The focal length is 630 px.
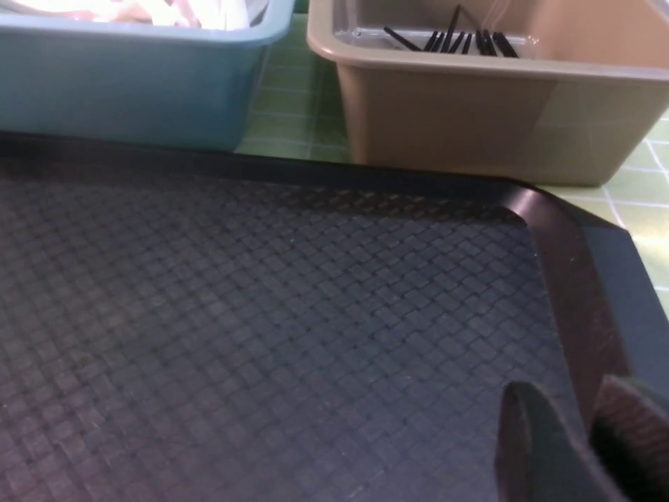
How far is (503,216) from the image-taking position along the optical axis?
1.210ft

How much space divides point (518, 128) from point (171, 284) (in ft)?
0.688

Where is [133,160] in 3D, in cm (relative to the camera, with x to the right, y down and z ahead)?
(-12.3, -5.5, 39.2)

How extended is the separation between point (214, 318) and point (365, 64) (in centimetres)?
15.0

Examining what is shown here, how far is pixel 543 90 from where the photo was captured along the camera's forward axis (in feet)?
1.109

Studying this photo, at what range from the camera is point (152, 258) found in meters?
0.331

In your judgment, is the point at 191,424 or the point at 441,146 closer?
the point at 191,424

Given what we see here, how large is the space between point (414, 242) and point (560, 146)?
10.8cm

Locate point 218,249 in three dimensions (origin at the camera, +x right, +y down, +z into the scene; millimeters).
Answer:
(-62, -1, 340)

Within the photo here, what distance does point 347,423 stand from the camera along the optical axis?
257 mm

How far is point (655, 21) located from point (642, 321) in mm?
219

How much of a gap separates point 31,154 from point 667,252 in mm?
381

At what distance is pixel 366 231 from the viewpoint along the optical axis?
0.355m

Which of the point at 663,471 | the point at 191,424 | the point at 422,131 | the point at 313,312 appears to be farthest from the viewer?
the point at 422,131

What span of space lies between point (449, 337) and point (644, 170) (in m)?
0.218

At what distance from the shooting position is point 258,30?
352 millimetres

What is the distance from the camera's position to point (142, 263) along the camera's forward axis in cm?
32.7

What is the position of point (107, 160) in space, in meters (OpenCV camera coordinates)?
(-0.139, -0.056, 0.393)

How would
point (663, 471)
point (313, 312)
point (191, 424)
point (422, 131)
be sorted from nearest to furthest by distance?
1. point (663, 471)
2. point (191, 424)
3. point (313, 312)
4. point (422, 131)

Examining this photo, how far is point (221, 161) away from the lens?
0.389m

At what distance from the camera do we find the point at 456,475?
9.49 inches

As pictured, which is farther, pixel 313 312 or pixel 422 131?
pixel 422 131

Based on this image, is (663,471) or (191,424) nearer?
(663,471)
